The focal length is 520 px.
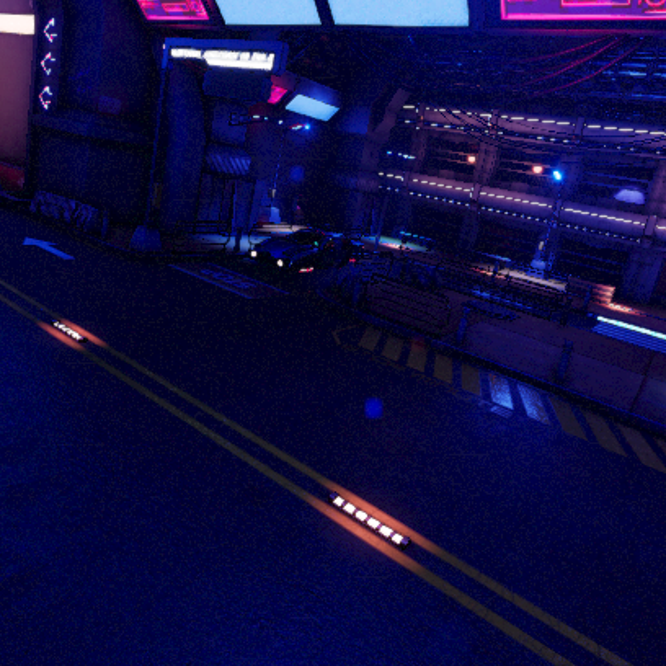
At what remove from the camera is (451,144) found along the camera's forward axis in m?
33.9

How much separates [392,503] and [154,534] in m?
3.19

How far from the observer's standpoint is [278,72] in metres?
14.0

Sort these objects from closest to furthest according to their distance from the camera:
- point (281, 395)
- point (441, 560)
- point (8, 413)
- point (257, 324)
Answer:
1. point (441, 560)
2. point (8, 413)
3. point (281, 395)
4. point (257, 324)

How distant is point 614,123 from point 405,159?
525 inches

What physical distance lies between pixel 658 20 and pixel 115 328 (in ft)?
45.0

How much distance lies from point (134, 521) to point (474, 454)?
5.67m

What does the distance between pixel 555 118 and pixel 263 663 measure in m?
31.5

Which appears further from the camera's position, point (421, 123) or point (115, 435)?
point (421, 123)

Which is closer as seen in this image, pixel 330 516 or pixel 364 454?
pixel 330 516

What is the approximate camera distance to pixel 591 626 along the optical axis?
6245mm

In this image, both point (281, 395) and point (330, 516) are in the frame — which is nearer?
point (330, 516)

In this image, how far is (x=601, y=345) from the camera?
18.0 m

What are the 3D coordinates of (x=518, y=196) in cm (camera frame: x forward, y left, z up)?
(3090, -1121, 836)

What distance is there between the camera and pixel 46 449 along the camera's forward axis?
23.7ft

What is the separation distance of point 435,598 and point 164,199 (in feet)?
65.5

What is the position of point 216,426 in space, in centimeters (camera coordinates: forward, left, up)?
(862, 188, -145)

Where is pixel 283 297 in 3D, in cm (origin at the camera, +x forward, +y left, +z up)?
(1671, 159, 121)

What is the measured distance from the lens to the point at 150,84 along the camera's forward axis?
71.9 ft

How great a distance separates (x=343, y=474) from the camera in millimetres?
8070

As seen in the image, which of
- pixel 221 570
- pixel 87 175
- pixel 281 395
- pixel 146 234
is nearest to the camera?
pixel 221 570

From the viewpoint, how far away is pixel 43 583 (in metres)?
5.33

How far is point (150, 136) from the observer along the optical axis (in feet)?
72.4
